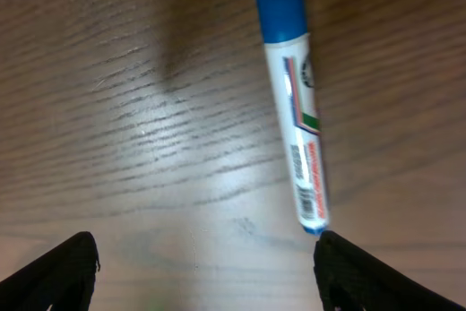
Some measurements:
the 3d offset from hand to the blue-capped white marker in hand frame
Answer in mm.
right by 39 mm, then up by 31 mm, then forward by 35 mm

